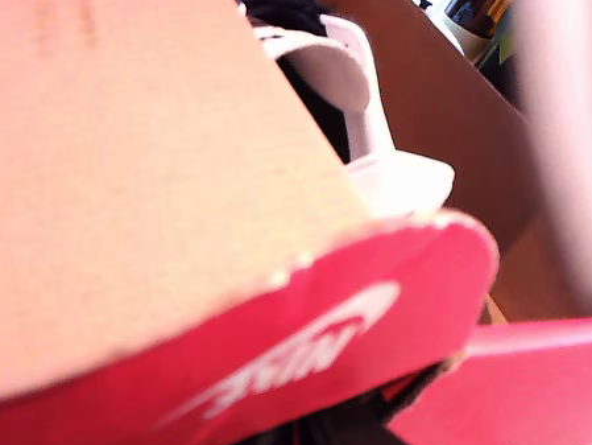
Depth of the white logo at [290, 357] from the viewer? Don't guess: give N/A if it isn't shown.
about 7.7cm

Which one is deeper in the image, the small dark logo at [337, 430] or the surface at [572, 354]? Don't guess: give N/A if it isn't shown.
N/A

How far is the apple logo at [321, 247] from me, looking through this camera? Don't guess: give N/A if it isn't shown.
N/A

